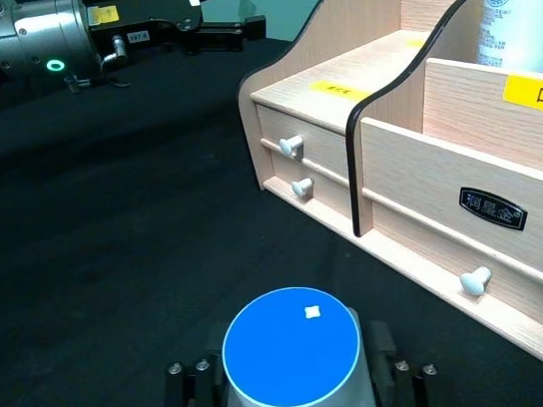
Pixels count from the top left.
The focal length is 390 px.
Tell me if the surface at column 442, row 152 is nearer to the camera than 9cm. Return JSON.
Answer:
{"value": false}
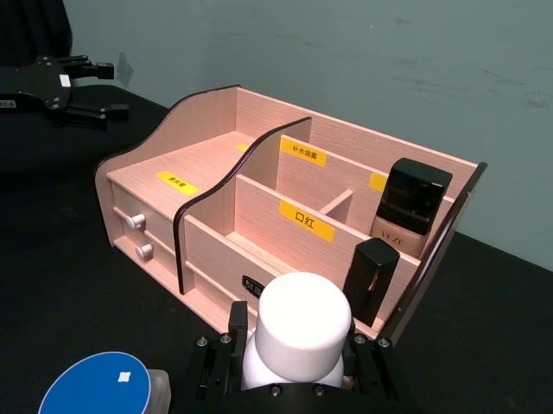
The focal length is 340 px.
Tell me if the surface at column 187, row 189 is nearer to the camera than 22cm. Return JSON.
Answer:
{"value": false}
